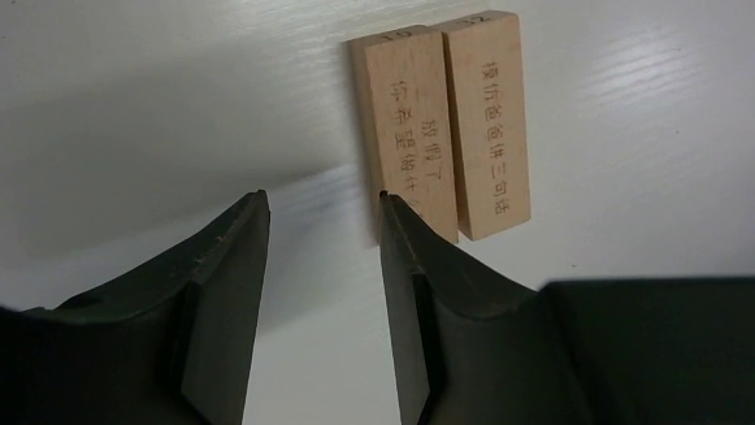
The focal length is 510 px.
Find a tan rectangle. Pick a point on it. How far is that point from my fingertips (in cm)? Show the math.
Where the fingertips would meet: pixel (321, 204), depth ≈ 14.9 cm
Tan rectangle: pixel (485, 69), depth ≈ 15.8 cm
Ahead = object depth − fingertip depth = 15.8 − 14.9 = 0.9 cm
Right of the fingertips ≈ 5.1 cm
Down from the fingertips ≈ -4.1 cm
Distance = √(ahead² + right² + down²) = √(0.9² + 5.1² + (-4.1)²) = 6.6 cm
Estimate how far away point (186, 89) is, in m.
0.145
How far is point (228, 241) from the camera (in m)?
0.103
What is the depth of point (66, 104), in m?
0.137
